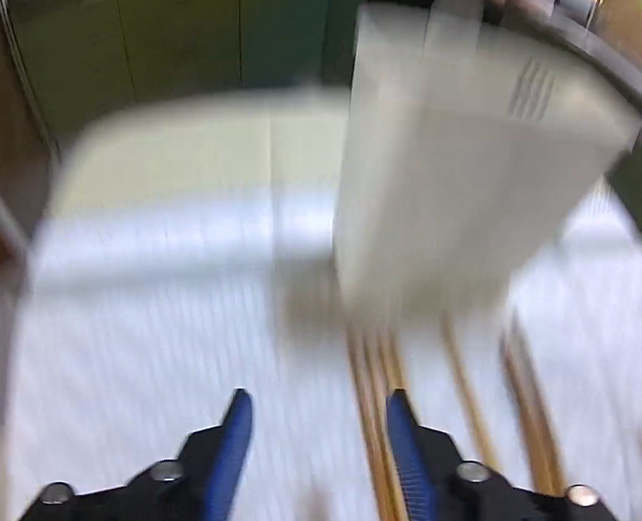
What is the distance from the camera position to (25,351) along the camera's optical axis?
20.2 cm

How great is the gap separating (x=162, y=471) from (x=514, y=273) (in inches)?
9.58

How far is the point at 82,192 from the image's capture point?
0.963 feet

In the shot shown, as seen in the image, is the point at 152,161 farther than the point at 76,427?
Yes

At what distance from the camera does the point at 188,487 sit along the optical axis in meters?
0.07

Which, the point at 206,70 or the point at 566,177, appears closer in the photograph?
the point at 566,177

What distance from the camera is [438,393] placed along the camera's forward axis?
0.705 ft

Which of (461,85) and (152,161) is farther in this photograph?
(152,161)

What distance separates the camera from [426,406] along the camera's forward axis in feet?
0.69

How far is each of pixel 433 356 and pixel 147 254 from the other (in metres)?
0.21

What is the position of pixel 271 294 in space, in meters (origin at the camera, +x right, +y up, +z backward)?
(-0.032, -0.022, -0.246)

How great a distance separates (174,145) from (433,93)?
0.29 m

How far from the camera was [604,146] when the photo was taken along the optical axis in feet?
0.45

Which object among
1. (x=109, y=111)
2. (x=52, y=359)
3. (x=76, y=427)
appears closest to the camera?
(x=76, y=427)

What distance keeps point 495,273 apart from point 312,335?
0.417ft

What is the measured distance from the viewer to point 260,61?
4.996 feet

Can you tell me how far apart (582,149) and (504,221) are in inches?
2.34

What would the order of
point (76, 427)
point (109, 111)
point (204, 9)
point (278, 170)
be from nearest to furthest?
1. point (76, 427)
2. point (278, 170)
3. point (204, 9)
4. point (109, 111)

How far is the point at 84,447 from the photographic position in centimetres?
17.3

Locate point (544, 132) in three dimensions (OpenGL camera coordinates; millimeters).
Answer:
(91, 56, -131)

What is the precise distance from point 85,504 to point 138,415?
0.14 metres

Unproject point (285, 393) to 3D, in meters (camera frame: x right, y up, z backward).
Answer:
(-0.020, -0.076, -0.208)

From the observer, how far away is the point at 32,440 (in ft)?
0.55
